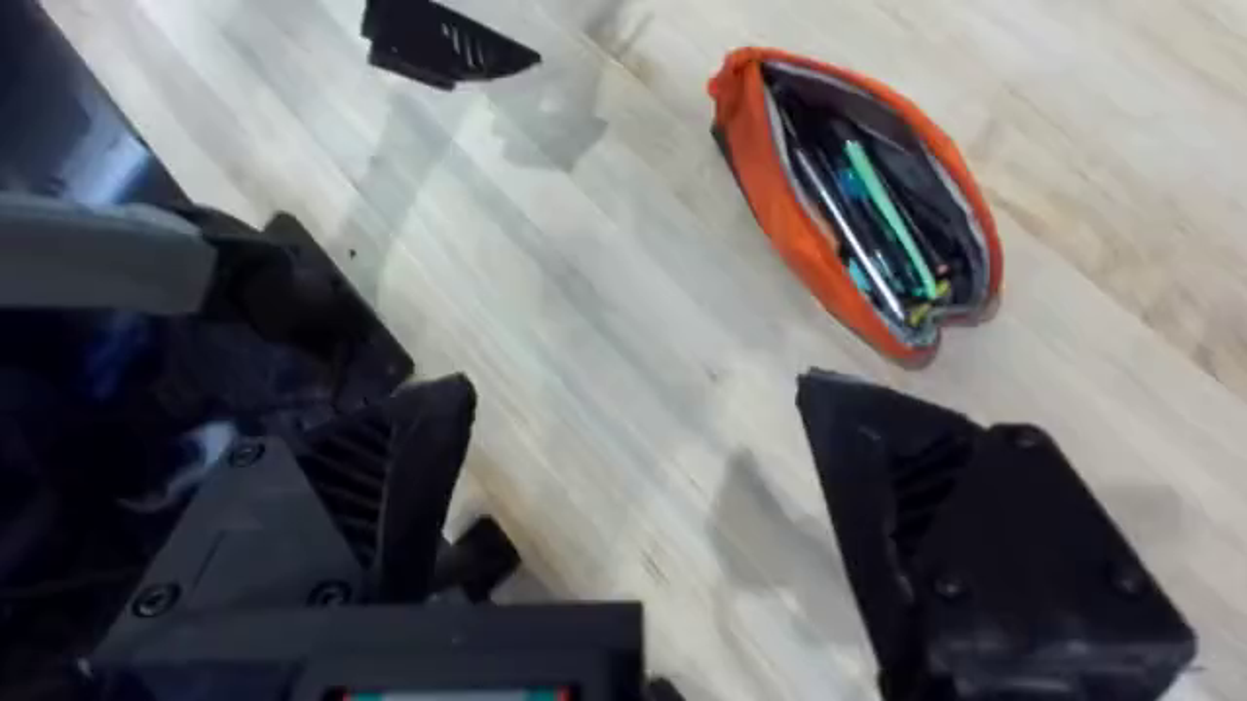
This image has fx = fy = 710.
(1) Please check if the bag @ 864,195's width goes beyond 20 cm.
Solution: No.
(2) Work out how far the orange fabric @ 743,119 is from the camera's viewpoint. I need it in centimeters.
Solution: 45.8
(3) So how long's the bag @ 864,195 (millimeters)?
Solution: 206
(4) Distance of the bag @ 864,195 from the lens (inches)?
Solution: 17.5
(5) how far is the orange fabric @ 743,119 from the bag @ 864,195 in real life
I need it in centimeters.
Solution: 9.1
